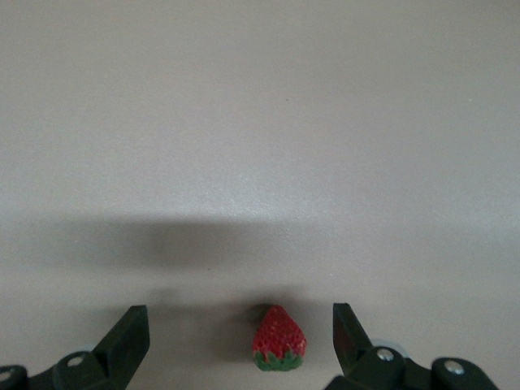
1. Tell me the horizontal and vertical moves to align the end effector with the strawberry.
0.020 meters right; 0.024 meters down
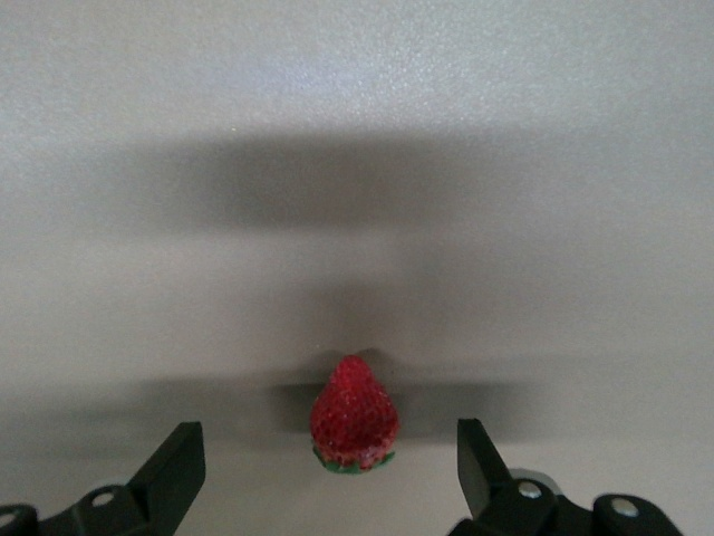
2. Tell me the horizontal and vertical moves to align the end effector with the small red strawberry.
0.008 meters right; 0.013 meters up
